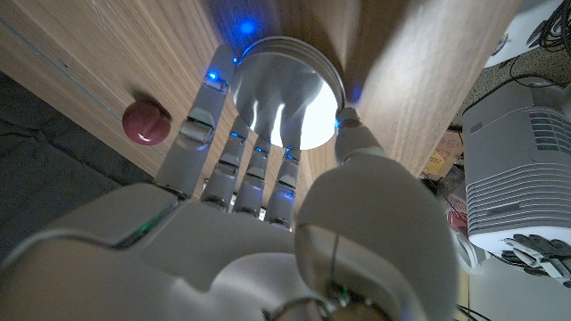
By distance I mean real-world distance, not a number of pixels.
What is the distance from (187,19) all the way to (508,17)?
18.6 centimetres

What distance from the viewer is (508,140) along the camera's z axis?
2.020 ft

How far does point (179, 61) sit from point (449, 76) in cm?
21.6

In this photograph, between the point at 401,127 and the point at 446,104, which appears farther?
the point at 401,127

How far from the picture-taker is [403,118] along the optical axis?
0.147 metres

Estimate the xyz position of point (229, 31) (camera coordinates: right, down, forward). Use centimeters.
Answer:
(-3.8, -9.0, 14.4)

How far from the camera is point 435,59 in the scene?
109mm

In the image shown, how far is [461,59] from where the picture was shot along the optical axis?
0.104 metres

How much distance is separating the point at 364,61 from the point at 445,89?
50 millimetres

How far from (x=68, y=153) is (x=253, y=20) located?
0.735m

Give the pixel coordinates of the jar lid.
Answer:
(287, 94)

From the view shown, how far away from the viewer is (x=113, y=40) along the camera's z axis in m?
0.206

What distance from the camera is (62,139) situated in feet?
1.797

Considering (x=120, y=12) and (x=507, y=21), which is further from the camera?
(x=120, y=12)

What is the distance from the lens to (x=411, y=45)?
0.107m

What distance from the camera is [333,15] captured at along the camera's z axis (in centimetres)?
11.0

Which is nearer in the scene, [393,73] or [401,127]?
[393,73]

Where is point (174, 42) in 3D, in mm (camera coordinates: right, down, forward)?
(-95, -101, 175)
